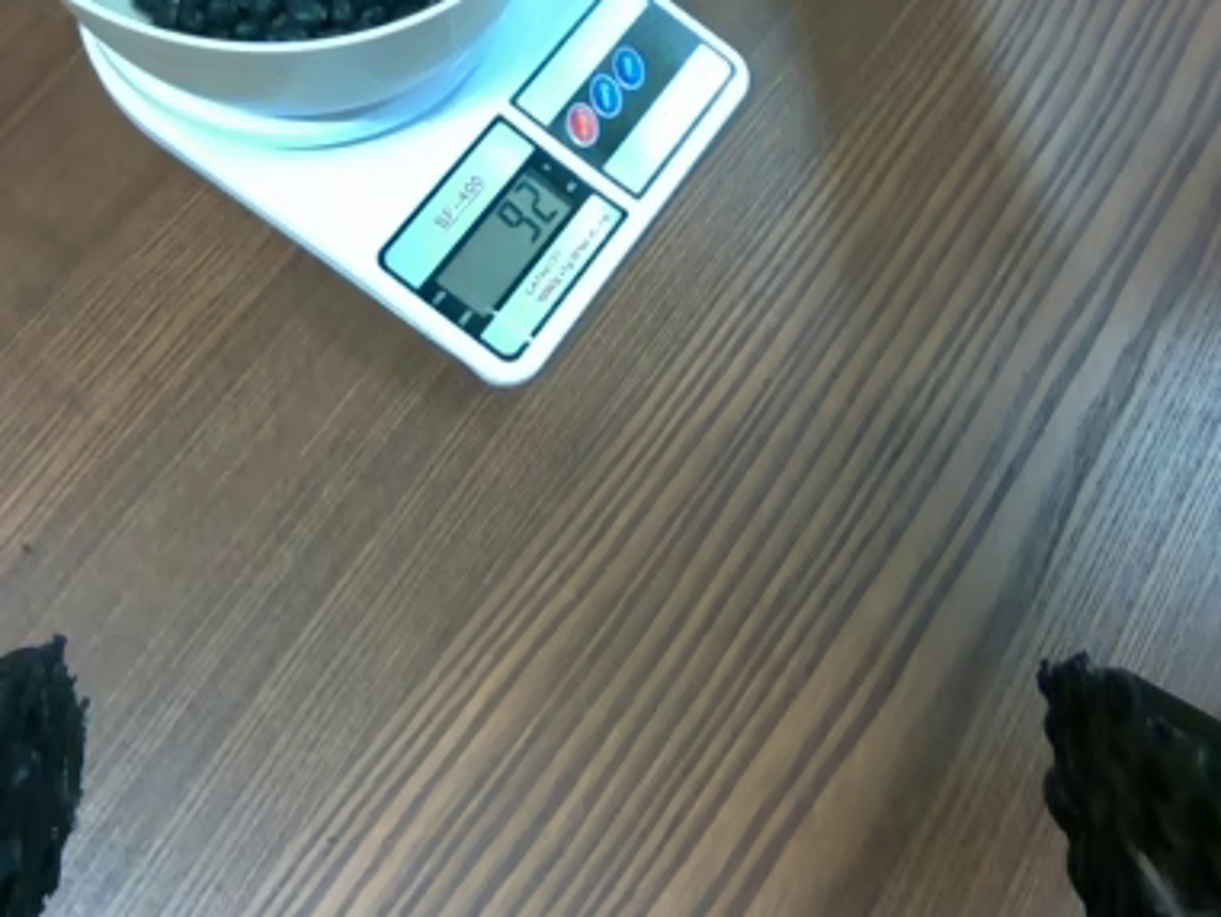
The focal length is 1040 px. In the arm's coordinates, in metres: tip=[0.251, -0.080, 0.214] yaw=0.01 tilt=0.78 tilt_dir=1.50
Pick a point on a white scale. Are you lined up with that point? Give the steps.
White scale: at (488, 193)
Spot straight below the gripper: (515, 693)
Gap right in the image ≈ -0.014 m
Gap up in the image ≈ 0.155 m
Image right, in the arm's axes = (cos(yaw), sin(yaw)) = (cos(0.01), sin(0.01)) = (1.000, 0.010)
Image up, in the arm's axes = (-sin(yaw), cos(yaw)) = (-0.010, 1.000)
Move = gap right · image right + gap up · image up = -0.014 · (1.000, 0.010) + 0.155 · (-0.010, 1.000) = (-0.016, 0.155) m
New position = tip + move = (0.251, -0.080) + (-0.016, 0.155) = (0.235, 0.075) m
Distance to move = √((-0.016)² + 0.155²) = 0.156 m
Lined up (within 0.02 m)? 0.156 ≥ 0.02, so no
